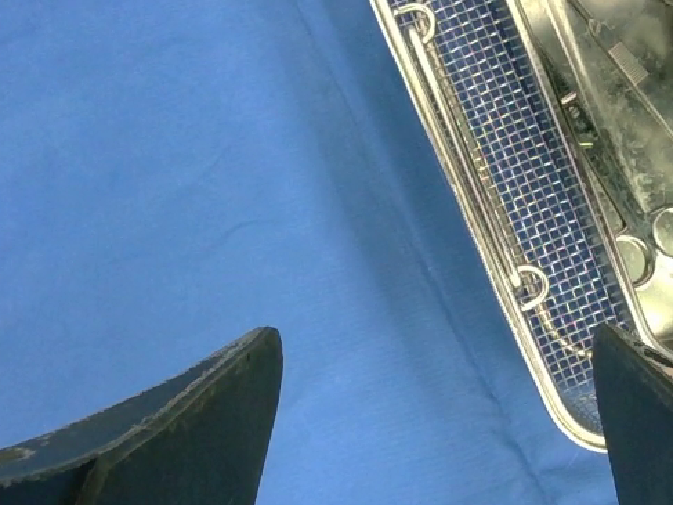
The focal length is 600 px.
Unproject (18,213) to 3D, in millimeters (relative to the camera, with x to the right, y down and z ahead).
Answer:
(-151, -18, 318)

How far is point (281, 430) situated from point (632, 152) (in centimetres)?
21.7

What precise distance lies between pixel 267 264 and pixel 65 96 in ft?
0.415

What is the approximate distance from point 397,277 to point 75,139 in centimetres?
16.9

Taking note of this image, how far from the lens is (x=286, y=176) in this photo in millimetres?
299

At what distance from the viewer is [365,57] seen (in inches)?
11.59

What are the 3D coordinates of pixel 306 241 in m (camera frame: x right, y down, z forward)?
(-0.013, -0.005, 0.297)

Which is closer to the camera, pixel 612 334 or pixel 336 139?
pixel 612 334

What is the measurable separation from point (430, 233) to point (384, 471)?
4.65 inches

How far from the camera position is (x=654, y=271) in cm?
26.6

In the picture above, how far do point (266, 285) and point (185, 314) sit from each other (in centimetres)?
4.1

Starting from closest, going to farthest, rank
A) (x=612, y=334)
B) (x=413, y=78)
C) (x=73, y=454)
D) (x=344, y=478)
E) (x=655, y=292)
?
1. (x=73, y=454)
2. (x=612, y=334)
3. (x=413, y=78)
4. (x=655, y=292)
5. (x=344, y=478)

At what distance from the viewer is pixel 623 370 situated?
0.370 ft

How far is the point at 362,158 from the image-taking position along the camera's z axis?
0.964ft

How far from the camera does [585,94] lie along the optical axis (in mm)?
272

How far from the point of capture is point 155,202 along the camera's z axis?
30.9 centimetres

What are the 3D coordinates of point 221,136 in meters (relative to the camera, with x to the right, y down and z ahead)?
(-0.054, -0.056, 0.304)

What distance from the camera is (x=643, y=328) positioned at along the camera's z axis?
0.235m

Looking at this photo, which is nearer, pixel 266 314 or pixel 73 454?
pixel 73 454

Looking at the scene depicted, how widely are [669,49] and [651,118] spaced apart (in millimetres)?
35

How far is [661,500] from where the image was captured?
9.3 cm

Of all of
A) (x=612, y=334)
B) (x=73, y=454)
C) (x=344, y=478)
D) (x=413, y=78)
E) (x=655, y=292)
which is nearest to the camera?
(x=73, y=454)
